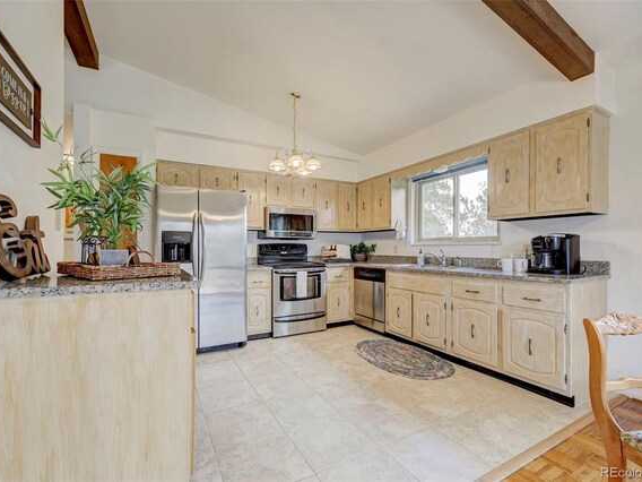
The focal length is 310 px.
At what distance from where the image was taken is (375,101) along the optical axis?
3.59 meters

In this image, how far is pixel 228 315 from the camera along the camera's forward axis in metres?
3.54

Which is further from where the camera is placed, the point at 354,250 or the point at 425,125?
the point at 354,250

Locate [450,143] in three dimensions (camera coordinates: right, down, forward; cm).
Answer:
(147, -112, 358)

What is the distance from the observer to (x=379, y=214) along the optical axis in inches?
184

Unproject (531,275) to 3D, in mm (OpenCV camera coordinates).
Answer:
(1726, 283, 2601)

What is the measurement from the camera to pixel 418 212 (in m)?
4.50

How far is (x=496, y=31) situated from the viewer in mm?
2398

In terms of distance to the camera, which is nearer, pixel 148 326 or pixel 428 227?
pixel 148 326

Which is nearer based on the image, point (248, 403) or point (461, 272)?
point (248, 403)

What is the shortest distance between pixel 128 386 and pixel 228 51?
3204 mm

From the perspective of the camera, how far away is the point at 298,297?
4.06 metres

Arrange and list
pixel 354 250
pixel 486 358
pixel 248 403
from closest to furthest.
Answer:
1. pixel 248 403
2. pixel 486 358
3. pixel 354 250

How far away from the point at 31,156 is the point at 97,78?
2.64 m

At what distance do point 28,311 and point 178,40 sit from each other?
3.15m

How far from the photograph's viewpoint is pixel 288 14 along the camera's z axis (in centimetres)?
258

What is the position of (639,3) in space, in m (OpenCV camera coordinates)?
(2.03, -1.51, 2.05)

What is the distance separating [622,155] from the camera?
8.45 feet

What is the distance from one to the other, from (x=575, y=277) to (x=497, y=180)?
1131mm

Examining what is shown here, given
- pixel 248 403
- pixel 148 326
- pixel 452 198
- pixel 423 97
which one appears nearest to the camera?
pixel 148 326

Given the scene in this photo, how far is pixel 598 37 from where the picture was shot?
2.34 meters

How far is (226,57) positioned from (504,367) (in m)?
3.98

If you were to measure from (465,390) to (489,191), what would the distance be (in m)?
1.89
